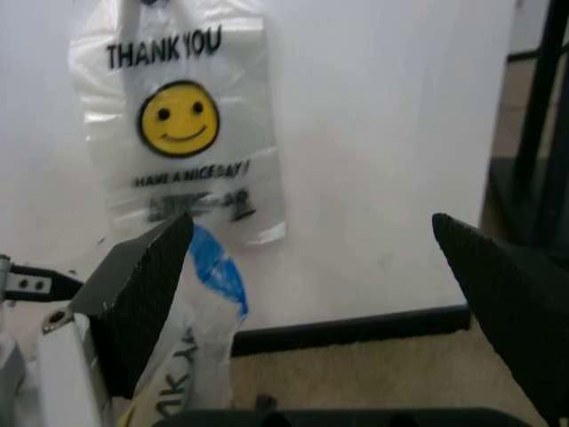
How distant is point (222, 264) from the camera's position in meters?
0.414

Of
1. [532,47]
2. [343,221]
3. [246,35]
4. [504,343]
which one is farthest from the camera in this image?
[532,47]

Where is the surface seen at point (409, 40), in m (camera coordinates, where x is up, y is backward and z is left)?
(0.198, -0.429, -0.193)

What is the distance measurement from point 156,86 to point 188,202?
0.482ft

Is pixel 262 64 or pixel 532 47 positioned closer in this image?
pixel 262 64

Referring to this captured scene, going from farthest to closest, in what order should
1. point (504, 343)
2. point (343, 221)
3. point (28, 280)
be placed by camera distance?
point (343, 221) > point (28, 280) > point (504, 343)

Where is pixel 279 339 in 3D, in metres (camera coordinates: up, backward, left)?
(-0.203, -0.632, 0.003)

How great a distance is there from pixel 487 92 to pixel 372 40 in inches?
7.86

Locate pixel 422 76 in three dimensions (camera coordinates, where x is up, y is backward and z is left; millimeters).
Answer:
(164, -446, -221)

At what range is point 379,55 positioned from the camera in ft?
1.432

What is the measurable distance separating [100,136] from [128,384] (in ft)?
1.543

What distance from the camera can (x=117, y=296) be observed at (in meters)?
0.072

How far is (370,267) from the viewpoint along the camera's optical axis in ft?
1.866

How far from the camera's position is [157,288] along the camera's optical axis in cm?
9.1

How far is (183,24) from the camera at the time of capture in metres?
0.413

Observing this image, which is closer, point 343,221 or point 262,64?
point 262,64

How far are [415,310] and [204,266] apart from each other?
1.486ft

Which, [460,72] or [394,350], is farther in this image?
[394,350]

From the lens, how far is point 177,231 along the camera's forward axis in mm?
107

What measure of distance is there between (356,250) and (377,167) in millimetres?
128

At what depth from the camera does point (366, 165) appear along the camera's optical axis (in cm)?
49.7

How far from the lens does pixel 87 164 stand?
19.76 inches

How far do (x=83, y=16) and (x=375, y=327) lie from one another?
0.668 m
